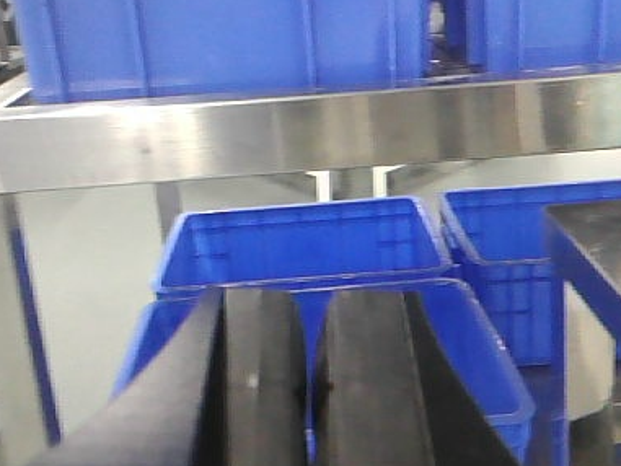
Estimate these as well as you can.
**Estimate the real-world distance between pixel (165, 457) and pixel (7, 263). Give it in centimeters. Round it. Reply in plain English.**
The 3D distance between pixel (165, 457) and pixel (7, 263) comes to 59 centimeters.

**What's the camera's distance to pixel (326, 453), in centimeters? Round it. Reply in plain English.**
From where the picture was taken, pixel (326, 453) is about 8 centimeters away.

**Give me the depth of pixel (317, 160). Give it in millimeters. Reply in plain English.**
In this image, the depth of pixel (317, 160) is roughly 612 millimeters.

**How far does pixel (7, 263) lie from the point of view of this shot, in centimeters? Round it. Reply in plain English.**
The estimated depth of pixel (7, 263) from the camera is 63 centimeters.

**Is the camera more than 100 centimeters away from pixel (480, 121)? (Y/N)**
N

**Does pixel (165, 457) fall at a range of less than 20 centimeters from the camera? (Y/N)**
Y

